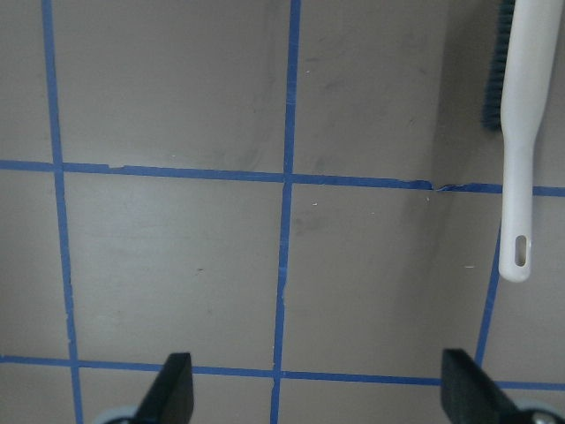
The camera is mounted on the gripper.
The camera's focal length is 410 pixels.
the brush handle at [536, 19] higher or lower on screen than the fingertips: higher
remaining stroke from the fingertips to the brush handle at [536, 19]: 20.2cm
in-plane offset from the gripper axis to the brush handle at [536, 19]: 20.1cm right; 20.4cm up
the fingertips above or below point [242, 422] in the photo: above
